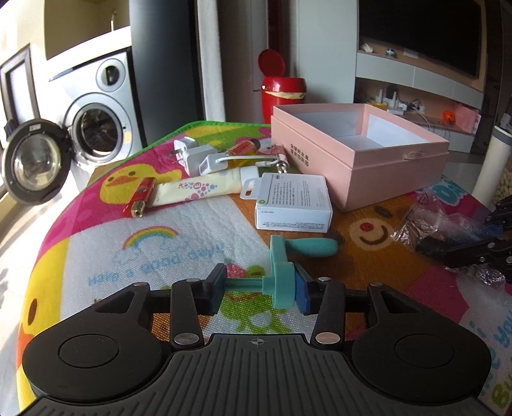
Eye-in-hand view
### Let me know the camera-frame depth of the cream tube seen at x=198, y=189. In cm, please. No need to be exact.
26 cm.

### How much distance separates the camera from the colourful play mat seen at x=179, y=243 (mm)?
Somewhere near 208 mm.

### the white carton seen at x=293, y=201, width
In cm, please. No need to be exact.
Something like 7 cm.

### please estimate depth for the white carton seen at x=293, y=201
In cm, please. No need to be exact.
The white carton seen at x=293, y=201 sits about 22 cm away.

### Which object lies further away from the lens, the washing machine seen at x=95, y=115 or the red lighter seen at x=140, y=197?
That's the washing machine.

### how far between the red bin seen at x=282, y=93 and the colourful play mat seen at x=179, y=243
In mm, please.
I get 1153 mm.

